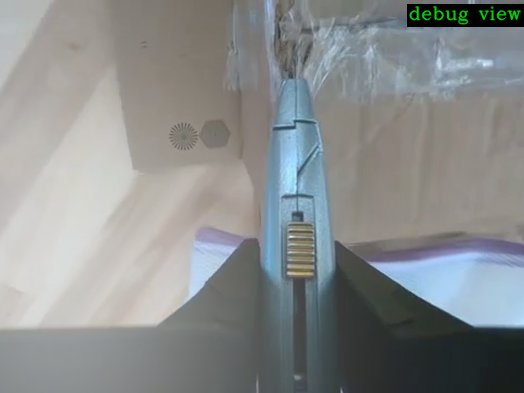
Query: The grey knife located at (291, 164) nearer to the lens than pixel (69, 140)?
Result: Yes
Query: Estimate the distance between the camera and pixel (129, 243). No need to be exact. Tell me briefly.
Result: Roughly 266 mm from the viewpoint.
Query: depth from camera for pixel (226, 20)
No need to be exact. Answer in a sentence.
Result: It's 219 mm away.
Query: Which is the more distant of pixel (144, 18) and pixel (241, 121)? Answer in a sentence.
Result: I'd go with pixel (241, 121).
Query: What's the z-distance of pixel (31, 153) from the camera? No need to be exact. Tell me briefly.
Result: 229 mm or so.
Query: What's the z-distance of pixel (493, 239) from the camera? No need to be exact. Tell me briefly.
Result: Looks like 318 mm.
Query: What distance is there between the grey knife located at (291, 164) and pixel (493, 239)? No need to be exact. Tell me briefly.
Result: ~309 mm
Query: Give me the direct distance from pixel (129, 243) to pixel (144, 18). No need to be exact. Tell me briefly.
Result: Approximately 156 mm.
